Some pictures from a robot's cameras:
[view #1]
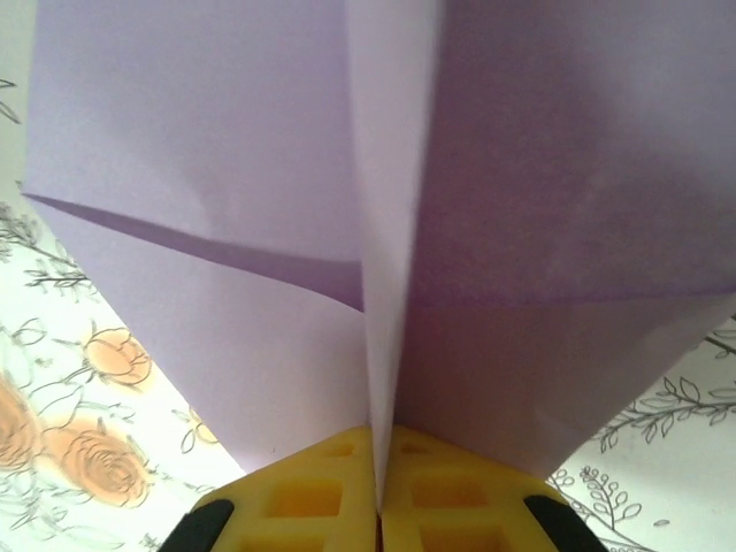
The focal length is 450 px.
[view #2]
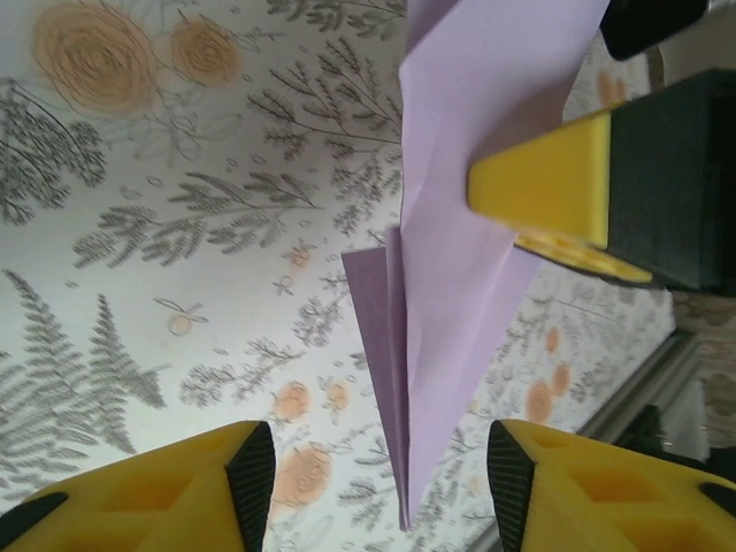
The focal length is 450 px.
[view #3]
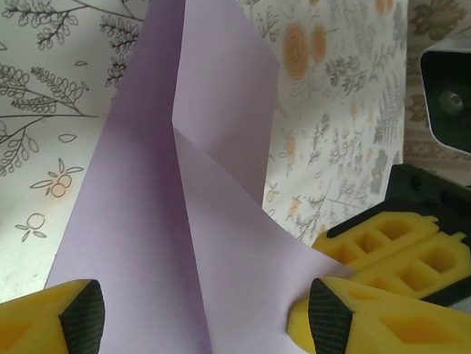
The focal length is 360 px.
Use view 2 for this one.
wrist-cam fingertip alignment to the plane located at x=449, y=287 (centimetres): right: 2.1; up: 1.2
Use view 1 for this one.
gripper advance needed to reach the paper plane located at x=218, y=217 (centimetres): 1.9
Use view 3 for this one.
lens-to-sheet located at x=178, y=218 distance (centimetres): 17.4
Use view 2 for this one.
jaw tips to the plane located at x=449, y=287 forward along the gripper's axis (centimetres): 4.7
